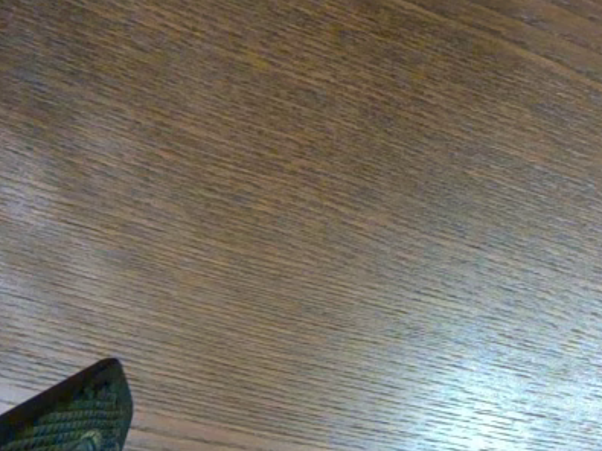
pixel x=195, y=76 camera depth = 13 cm
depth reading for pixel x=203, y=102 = 13 cm
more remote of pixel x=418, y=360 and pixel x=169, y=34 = Pixel x=418, y=360
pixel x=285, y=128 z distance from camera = 13 cm
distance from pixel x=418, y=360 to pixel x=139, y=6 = 12 cm
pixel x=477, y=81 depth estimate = 12 cm
